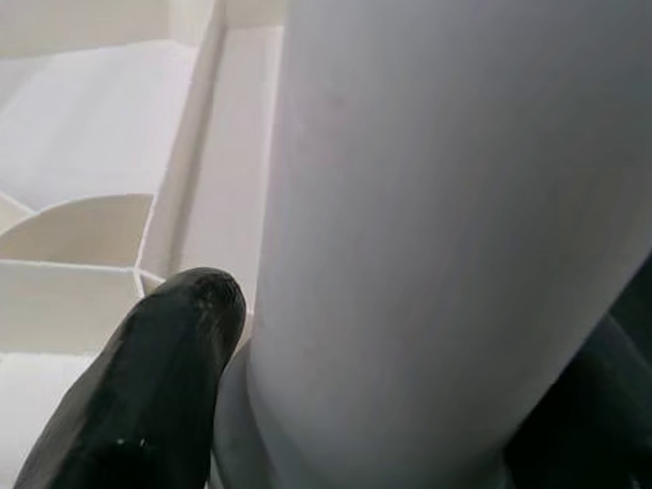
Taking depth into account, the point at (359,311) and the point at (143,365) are 1.0 inches apart.
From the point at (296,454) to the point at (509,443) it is 1.0 inches.
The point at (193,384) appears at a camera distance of 2.5 inches.
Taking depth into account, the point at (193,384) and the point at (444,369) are 1.1 inches apart.
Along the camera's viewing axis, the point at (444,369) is 2.1 inches out.
